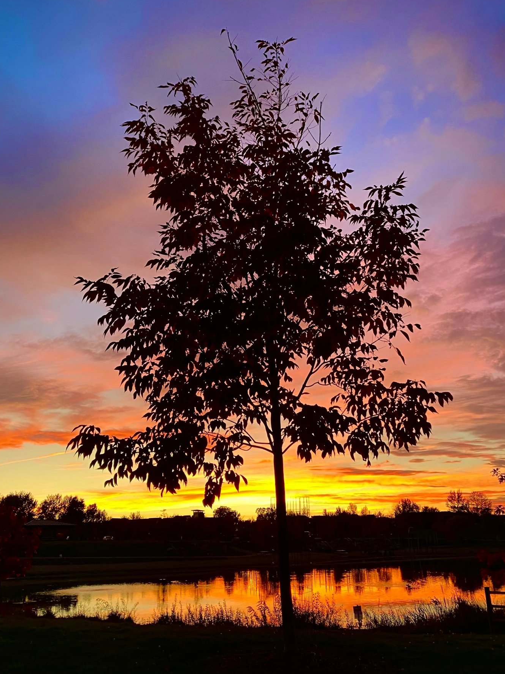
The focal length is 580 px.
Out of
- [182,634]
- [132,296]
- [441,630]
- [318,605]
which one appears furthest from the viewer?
[318,605]

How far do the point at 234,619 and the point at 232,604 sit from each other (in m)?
11.6

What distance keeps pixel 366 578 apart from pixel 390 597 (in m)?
21.6

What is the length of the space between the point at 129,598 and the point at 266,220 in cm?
3449

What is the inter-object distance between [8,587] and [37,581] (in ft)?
17.7

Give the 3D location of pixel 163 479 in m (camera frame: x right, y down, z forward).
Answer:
(-1.43, 2.28, 9.41)

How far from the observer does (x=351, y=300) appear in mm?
10501

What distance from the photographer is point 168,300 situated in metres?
9.74

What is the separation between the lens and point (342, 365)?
35.1ft

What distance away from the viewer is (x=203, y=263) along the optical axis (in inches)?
417

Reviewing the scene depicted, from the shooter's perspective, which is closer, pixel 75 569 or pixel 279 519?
pixel 279 519

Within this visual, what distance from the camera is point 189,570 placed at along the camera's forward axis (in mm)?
66725

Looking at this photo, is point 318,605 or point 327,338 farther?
point 318,605

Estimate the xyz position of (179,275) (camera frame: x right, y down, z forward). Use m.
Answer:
(-1.34, -1.13, 10.53)

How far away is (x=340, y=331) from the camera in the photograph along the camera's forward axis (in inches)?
385

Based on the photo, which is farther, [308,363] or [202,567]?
[202,567]

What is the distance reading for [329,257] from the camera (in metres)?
10.5

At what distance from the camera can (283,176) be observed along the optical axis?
11.1 meters

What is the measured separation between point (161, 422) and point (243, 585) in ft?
144

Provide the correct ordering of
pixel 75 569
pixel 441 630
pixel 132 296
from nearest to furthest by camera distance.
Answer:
1. pixel 132 296
2. pixel 441 630
3. pixel 75 569

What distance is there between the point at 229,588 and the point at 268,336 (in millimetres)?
41148

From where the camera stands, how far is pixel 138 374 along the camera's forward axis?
9.87 meters

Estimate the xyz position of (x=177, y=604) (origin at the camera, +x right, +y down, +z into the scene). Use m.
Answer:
(-4.29, 15.12, 33.67)
